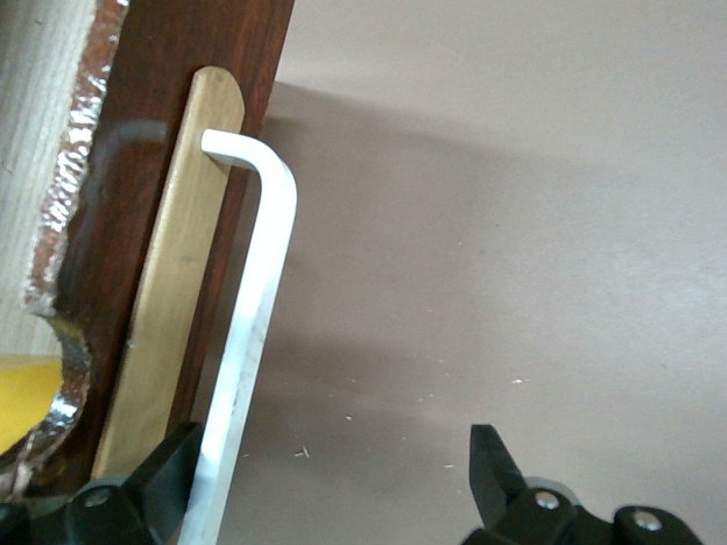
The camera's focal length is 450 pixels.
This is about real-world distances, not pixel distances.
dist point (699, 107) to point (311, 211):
9.2 inches
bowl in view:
false
